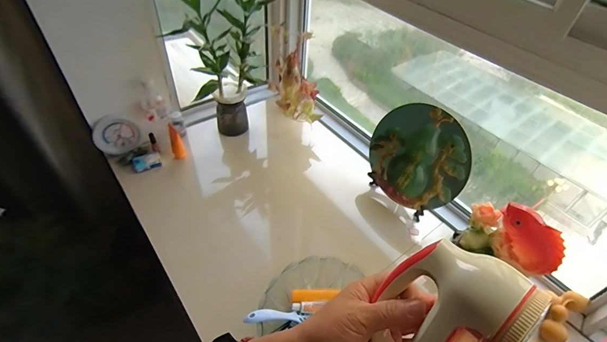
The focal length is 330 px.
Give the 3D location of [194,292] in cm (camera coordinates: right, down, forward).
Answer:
(-34.1, 38.0, 105.2)

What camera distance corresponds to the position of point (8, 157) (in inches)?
38.56

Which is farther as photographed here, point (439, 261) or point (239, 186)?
point (239, 186)

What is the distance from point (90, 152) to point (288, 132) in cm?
72.2

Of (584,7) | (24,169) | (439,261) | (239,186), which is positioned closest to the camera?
(439,261)

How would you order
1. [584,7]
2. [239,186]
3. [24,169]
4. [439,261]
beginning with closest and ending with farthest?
1. [439,261]
2. [584,7]
3. [24,169]
4. [239,186]

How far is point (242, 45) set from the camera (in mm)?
963

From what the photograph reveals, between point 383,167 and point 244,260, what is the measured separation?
0.54m

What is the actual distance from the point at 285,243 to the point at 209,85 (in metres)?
0.93

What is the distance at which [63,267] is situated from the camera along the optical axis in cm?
87.4

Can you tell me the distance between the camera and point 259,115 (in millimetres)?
1319

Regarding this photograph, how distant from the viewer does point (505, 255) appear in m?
0.69

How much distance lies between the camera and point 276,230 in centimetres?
161.9

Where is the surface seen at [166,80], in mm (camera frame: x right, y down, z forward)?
(-429, -285, 1059)

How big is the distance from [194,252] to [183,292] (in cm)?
12.4

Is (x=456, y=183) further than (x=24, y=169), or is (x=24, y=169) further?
(x=24, y=169)

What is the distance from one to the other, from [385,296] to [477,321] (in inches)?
3.09

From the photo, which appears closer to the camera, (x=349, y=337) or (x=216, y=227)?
(x=349, y=337)

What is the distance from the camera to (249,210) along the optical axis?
1.45 m

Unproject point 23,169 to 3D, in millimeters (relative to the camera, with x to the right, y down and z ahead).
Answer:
(-844, -4, 1039)

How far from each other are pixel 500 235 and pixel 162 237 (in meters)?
0.93

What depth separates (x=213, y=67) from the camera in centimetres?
97.7

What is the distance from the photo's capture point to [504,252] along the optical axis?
2.282ft
